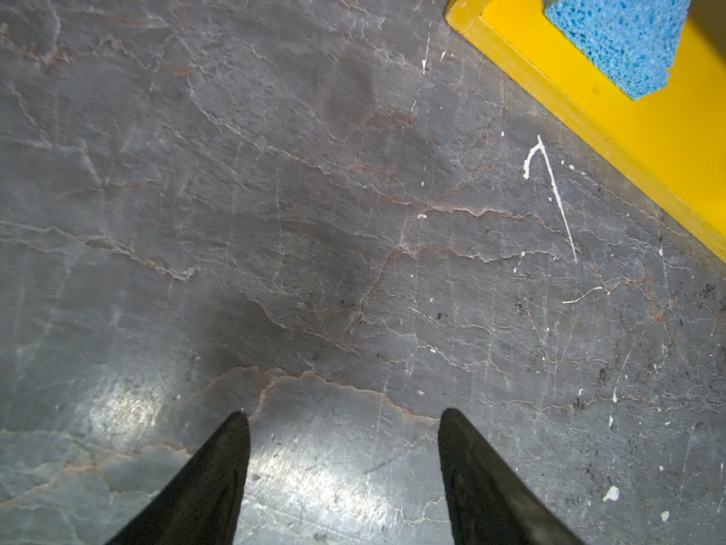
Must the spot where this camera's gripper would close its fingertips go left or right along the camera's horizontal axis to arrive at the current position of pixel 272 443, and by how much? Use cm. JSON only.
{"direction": "left", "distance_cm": 2.9}

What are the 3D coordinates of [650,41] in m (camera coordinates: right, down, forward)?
(0.151, -0.114, 0.164)

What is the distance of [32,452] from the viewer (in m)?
0.094

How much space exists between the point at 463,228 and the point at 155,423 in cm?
15.1

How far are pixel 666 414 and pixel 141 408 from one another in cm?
29.3

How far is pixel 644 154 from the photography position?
0.184m

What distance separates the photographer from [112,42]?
0.328ft

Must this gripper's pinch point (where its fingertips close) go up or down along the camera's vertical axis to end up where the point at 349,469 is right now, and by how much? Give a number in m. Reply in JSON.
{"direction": "down", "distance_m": 0.031}

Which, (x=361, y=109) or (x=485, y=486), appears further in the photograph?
(x=361, y=109)

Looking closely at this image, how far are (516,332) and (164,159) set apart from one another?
0.584 feet

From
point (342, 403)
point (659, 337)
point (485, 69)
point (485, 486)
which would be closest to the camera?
point (485, 486)

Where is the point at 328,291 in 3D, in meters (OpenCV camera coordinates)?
(-0.015, 0.007, 0.129)

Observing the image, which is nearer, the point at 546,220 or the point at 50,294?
the point at 50,294

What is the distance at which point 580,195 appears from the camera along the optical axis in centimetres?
18.2

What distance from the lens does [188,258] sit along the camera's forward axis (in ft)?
0.359

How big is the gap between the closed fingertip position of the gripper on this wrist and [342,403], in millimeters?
36

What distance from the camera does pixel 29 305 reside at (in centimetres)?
9.3

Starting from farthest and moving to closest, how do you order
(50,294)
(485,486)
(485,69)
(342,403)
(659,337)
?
(659,337)
(485,69)
(342,403)
(50,294)
(485,486)

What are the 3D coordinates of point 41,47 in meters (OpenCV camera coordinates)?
(-0.109, -0.071, 0.093)

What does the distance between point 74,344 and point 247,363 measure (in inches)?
2.24

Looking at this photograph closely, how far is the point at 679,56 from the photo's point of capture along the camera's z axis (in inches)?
7.70

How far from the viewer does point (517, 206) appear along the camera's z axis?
166 mm

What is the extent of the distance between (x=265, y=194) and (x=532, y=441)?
177mm

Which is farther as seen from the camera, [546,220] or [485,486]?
[546,220]

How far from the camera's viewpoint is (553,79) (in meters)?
0.158

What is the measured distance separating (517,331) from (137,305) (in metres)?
0.173

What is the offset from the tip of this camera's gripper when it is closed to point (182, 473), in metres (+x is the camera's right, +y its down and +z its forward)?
(-0.034, -0.005, -0.029)
